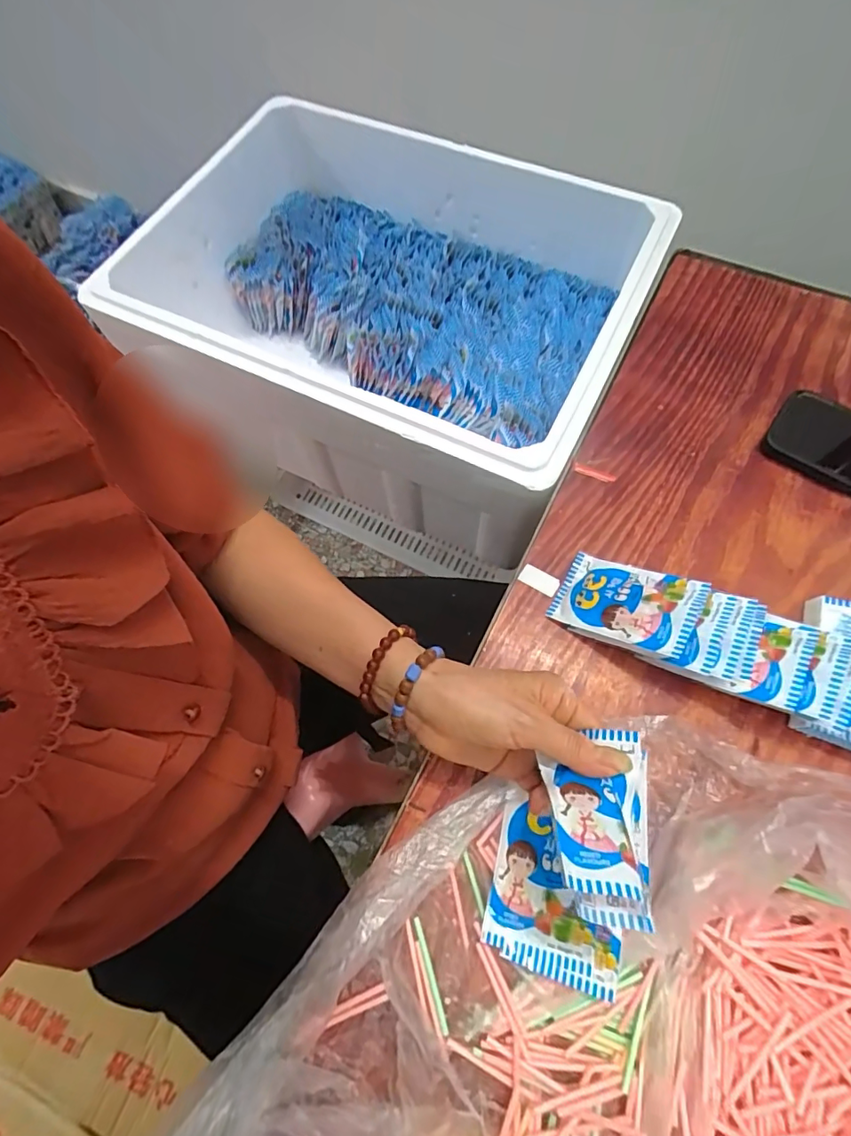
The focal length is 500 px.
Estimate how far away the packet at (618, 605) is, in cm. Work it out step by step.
Edges: (558, 590), (697, 624)
Actual size ≈ 11.1 cm
Apparent size = √((697 − 558)² + (624 − 590)²) = 143 px
Distance = focal length × actual size / apparent size = 500 × 11.1 / 143 = 38.8 cm
